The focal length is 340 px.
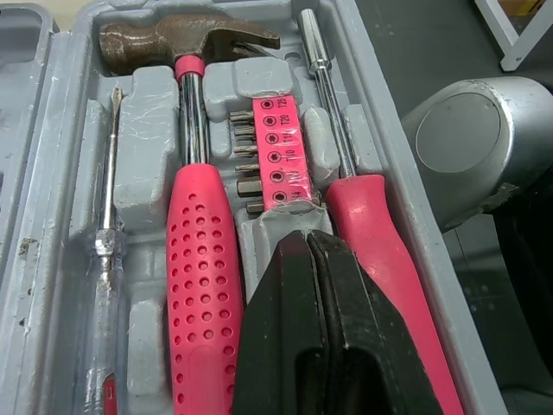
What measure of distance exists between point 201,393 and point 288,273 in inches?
1.59

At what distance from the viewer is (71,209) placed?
0.10 meters

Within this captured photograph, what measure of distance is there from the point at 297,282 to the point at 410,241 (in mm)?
50

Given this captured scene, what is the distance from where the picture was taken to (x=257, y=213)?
0.366 feet

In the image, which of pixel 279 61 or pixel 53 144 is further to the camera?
pixel 279 61

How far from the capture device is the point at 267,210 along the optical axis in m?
0.10

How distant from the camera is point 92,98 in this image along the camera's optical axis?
12.7cm

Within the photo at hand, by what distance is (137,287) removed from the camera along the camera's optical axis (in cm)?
10.5

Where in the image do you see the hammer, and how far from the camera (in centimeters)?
[203, 285], 9.6 centimeters

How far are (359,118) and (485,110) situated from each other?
0.15 m

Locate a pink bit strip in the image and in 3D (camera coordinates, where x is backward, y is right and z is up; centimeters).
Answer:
(274, 147), at (-11.6, -0.1, 2.0)

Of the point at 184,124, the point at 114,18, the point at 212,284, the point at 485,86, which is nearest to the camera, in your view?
the point at 212,284

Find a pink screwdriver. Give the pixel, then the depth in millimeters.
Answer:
(380,233), 100 millimeters

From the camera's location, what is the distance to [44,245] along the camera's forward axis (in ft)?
0.31

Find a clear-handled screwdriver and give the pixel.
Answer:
(104, 259)

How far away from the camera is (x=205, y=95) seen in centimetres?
12.7

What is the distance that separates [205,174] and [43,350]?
6.4 cm

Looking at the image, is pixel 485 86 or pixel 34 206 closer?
pixel 34 206

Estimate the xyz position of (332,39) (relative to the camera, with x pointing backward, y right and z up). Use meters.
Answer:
(-0.147, 0.024, 0.073)

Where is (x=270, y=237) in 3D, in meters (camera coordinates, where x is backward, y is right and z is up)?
(-0.100, -0.002, -0.009)

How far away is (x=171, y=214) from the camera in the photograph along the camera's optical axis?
0.11 meters
